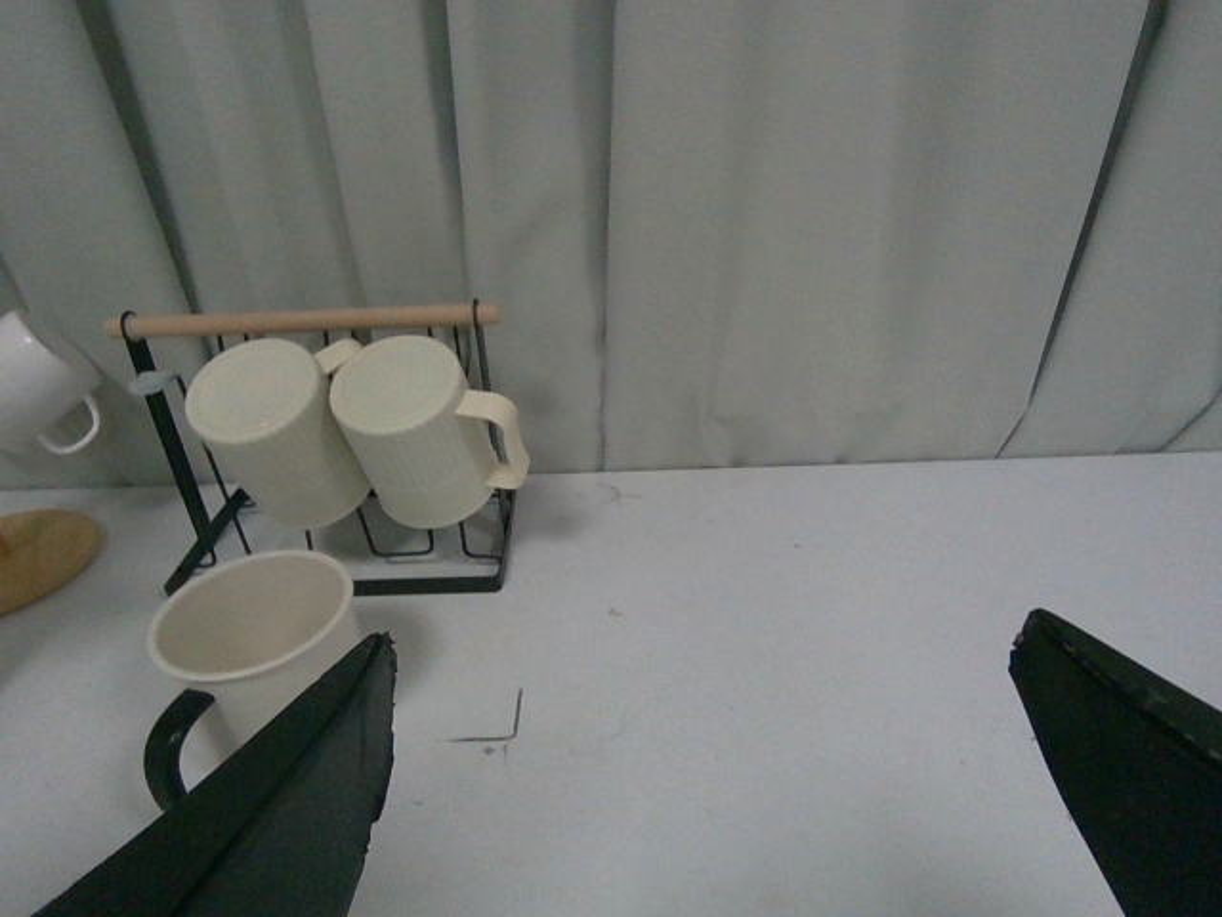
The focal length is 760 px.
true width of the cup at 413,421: 8.3 centimetres.
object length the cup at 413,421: 11.6 centimetres.
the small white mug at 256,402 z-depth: 41.5 centimetres.
